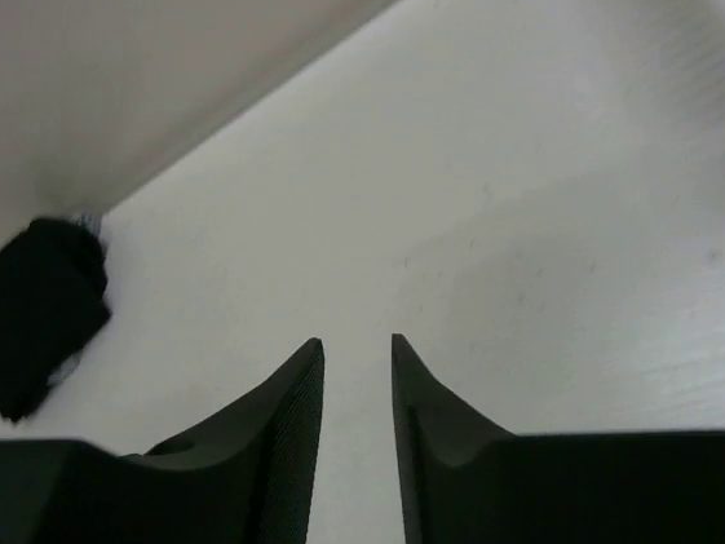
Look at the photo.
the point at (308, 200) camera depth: 447 mm.
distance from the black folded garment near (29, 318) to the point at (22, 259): 73 mm.
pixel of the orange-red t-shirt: Not in view.
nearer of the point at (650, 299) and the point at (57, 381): The point at (650, 299).
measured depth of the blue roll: No blue roll in this image.
